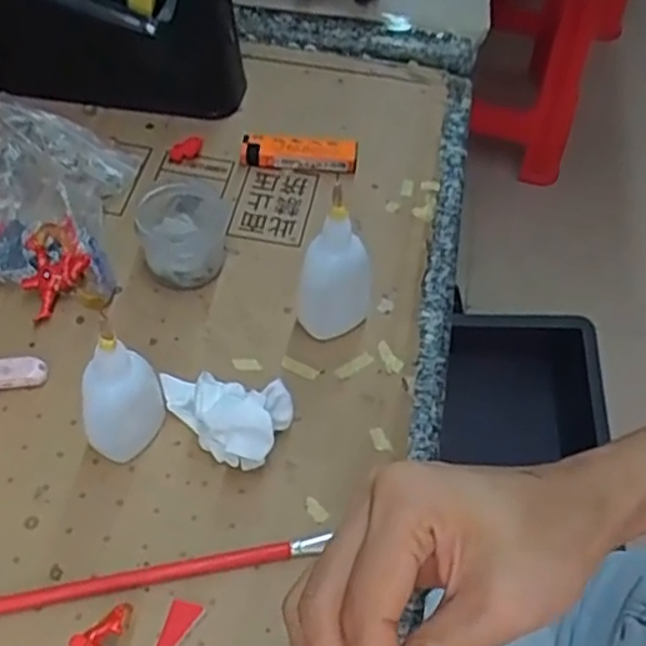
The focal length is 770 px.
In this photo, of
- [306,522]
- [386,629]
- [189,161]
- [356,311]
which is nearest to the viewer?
[386,629]

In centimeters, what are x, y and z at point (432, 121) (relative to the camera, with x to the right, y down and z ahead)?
(8.3, -15.2, 59.8)

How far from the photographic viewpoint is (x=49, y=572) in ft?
1.182

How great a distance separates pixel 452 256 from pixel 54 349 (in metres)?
0.267

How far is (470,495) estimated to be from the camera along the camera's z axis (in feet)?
0.797

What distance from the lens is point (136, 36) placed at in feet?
1.810

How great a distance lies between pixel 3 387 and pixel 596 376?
99.7cm

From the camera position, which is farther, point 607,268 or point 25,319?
point 607,268

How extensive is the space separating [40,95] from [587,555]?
20.71 inches

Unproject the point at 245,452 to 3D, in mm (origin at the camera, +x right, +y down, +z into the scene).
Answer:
(-39, 65, 377)

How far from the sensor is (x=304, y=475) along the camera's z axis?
0.400 m

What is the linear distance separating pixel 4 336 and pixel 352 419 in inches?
8.42

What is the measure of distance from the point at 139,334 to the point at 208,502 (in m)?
0.119

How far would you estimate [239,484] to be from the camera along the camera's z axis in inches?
15.58

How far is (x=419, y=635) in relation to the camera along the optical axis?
0.239m

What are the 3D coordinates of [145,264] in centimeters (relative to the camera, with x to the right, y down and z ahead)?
(-11.3, -3.7, 48.6)

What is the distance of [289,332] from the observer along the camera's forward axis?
46.0cm

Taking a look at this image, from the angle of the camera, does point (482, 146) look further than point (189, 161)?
Yes

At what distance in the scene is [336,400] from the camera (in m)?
0.431

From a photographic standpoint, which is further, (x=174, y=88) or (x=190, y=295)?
(x=174, y=88)

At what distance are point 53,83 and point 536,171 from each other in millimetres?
1375

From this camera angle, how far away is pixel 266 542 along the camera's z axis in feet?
1.237

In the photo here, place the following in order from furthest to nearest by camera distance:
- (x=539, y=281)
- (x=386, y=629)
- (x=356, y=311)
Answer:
(x=539, y=281)
(x=356, y=311)
(x=386, y=629)
